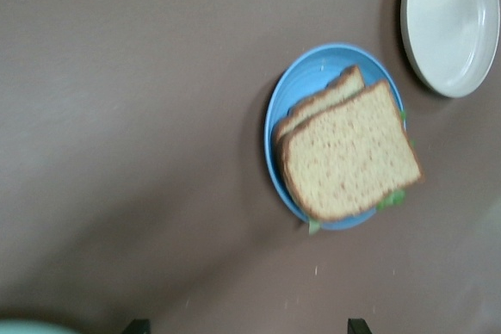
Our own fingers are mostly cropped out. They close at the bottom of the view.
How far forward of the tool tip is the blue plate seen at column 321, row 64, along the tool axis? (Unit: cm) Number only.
22.5
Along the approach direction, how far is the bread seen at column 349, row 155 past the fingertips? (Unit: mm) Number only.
194
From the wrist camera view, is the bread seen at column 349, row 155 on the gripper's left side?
no
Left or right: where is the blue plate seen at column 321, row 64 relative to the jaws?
right
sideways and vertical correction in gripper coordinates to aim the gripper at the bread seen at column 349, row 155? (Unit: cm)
9.2 right, then 9.2 up
